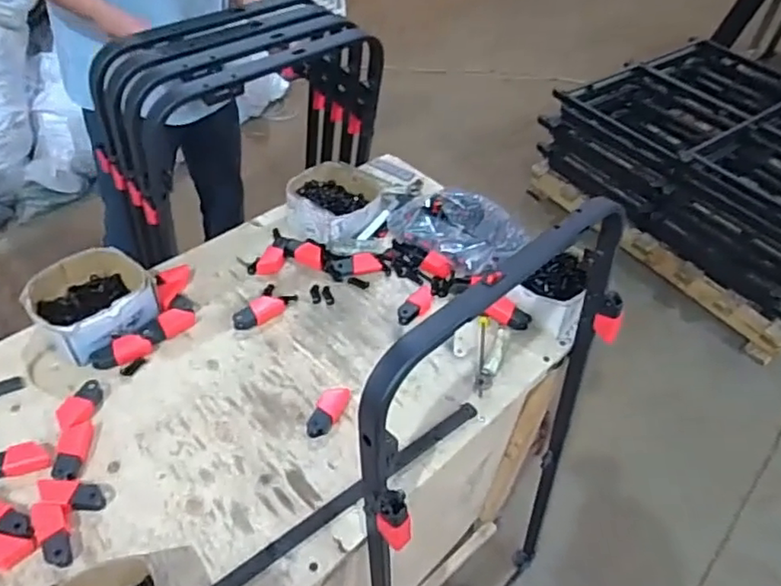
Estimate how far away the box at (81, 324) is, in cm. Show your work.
Endpoints: (46, 338), (147, 270)
Real span ≈ 19.8 cm
Span in pixels = √((147 − 46)² + (338 − 270)²) = 122 px
Focal length ≈ 610 px
Depth = focal length × real span / span in pixels = 610 × 19.8 / 122 = 99.0 cm
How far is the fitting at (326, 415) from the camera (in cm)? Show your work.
Endpoints: (340, 386), (315, 438)
Real span ≈ 8.4 cm
Span in pixels = √((340 − 315)² + (438 − 386)²) = 58 px
Depth = focal length × real span / span in pixels = 610 × 8.4 / 58 = 88.3 cm
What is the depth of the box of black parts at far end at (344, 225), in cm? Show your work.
Endpoints: (286, 203), (382, 203)
Real span ≈ 18.6 cm
Span in pixels = 382 − 286 = 96 px
Depth = focal length × real span / span in pixels = 610 × 18.6 / 96 = 118.2 cm
